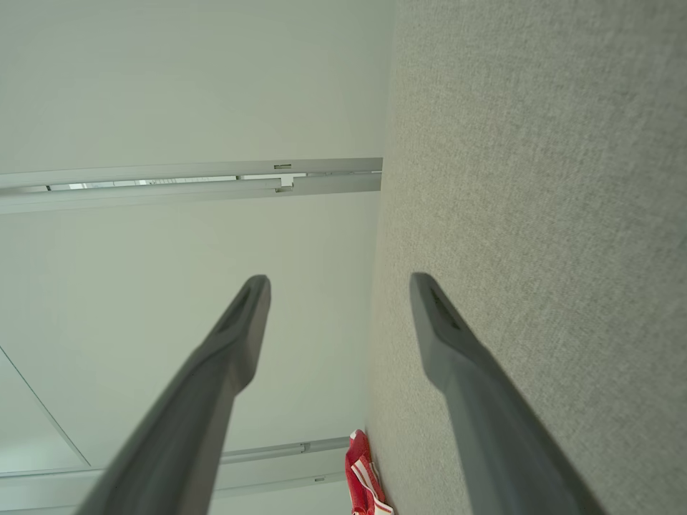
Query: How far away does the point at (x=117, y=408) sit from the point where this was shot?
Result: approx. 998 mm
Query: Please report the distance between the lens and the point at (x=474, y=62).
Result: approx. 206 mm
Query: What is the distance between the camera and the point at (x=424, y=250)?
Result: approx. 291 mm
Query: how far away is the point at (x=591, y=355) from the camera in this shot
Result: approx. 141 mm
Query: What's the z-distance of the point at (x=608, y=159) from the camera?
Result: approx. 127 mm
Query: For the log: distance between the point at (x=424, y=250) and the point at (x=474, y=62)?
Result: approx. 138 mm
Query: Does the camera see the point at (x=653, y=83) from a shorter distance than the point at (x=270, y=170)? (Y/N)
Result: Y
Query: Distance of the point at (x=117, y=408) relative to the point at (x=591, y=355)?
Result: approx. 1218 mm
